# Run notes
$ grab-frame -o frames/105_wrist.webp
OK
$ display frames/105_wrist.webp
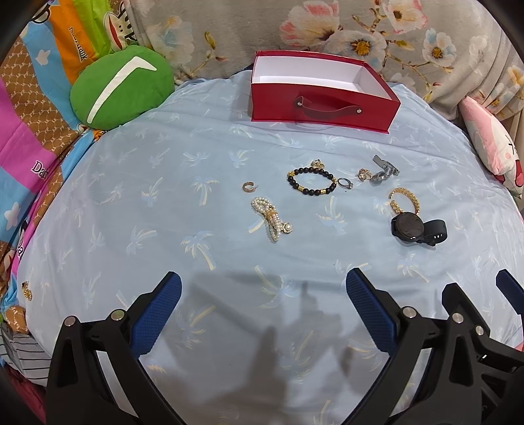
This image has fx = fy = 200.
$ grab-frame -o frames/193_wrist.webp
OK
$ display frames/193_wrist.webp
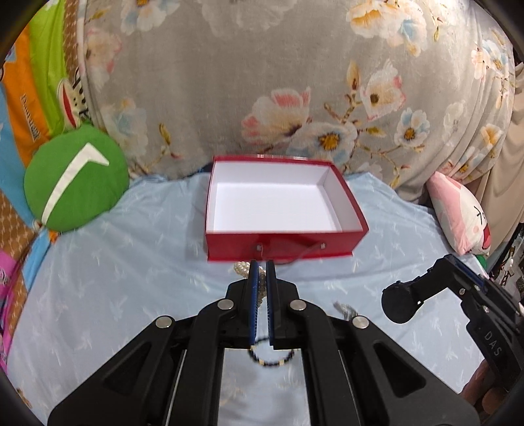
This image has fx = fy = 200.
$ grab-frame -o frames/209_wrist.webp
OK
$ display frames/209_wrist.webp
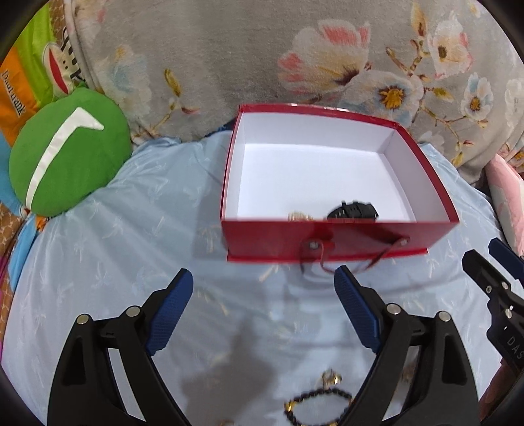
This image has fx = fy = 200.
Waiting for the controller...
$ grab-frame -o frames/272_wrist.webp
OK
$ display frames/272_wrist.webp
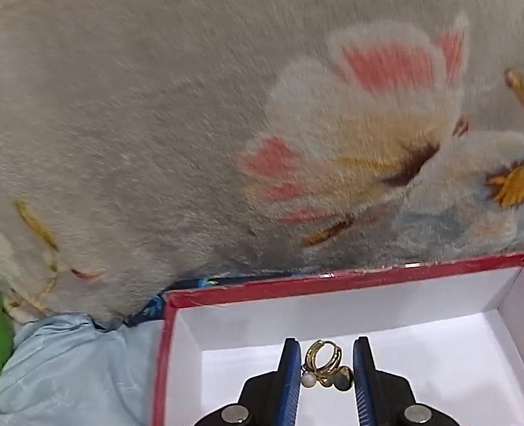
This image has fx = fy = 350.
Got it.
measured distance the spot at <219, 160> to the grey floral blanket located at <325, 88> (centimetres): 9.7
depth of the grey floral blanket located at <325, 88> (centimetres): 22.6
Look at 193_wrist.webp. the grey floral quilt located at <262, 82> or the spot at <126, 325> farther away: grey floral quilt located at <262, 82>
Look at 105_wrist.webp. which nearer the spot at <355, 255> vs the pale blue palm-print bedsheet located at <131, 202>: spot at <355, 255>
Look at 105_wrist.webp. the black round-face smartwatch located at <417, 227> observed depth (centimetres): 21.2
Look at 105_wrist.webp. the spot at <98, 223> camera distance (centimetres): 24.3
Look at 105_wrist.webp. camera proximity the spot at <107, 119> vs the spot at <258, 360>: spot at <258, 360>
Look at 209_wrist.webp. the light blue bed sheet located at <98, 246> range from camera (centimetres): 24.4
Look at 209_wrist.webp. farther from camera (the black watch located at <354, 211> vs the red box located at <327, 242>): black watch
